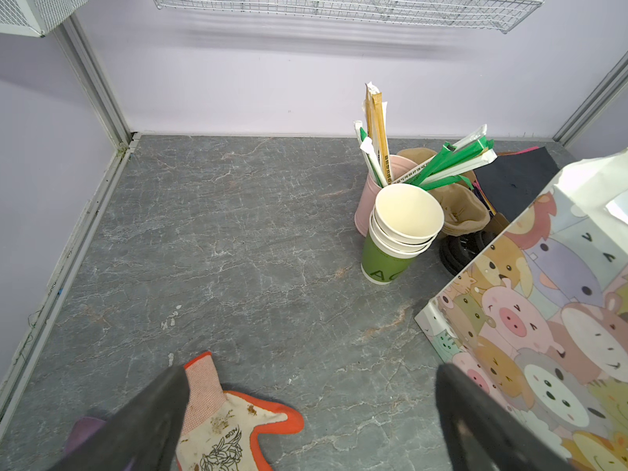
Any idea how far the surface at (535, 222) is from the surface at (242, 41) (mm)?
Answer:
569 mm
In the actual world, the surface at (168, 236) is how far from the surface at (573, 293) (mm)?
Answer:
516 mm
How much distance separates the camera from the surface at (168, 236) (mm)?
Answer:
455 mm
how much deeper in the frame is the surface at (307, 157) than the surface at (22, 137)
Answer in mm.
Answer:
230 mm
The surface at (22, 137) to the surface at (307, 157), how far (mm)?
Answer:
488 mm
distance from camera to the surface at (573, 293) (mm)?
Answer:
208 mm
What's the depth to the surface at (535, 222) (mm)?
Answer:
220 mm
